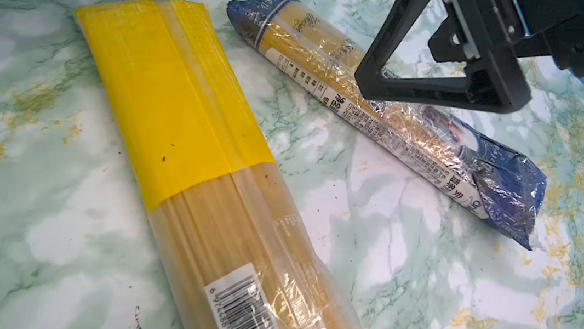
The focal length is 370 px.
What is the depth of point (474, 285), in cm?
26.7
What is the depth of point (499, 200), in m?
0.28
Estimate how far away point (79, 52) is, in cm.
24.4
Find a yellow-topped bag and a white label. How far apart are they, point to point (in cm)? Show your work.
Yellow-topped bag: pixel (272, 328), depth ≈ 17.1 cm
White label: pixel (454, 183), depth ≈ 28.4 cm
Gap in the image plane ≈ 13.9 cm
Depth gap = 28.4 - 17.1 = 11.3 cm
Distance = √(gap in the image plane² + depth gap²) = √(13.9² + 11.3²) = 17.9 cm
